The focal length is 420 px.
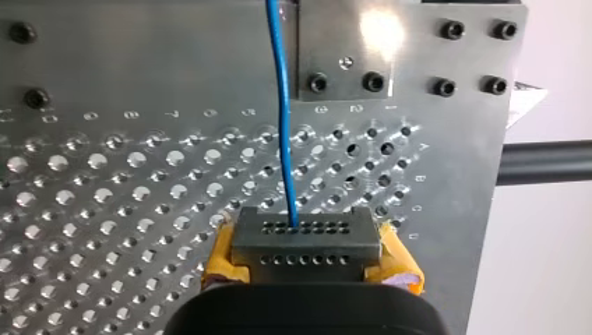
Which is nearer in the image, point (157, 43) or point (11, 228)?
point (157, 43)

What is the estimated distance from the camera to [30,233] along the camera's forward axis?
23.5 cm

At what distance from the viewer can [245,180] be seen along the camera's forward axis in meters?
0.240

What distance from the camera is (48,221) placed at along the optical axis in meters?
0.234

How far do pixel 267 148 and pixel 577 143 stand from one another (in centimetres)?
23.2

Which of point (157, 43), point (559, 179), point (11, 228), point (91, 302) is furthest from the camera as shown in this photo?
point (559, 179)

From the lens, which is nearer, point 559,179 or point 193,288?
point 193,288

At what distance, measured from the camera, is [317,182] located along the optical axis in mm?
248

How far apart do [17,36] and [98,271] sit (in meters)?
0.134

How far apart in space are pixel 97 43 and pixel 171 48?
0.113 ft

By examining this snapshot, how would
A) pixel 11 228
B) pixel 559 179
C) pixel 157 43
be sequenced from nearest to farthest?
pixel 157 43 < pixel 11 228 < pixel 559 179

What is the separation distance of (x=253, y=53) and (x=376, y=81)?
6.6 centimetres

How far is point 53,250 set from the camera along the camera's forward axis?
0.241 meters

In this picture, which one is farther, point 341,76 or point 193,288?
point 193,288

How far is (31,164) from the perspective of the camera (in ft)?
0.726

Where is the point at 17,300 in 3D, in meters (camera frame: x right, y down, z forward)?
(-0.166, 0.072, 0.249)

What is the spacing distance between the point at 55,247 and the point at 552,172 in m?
0.327

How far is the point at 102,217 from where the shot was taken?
237 mm

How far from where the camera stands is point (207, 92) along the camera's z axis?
219mm

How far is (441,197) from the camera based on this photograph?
26.1cm

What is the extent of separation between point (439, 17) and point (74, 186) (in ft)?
0.701

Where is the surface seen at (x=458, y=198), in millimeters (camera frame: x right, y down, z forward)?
(100, 12, 263)

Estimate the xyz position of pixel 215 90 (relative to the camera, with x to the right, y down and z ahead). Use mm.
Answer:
(-43, -47, 219)
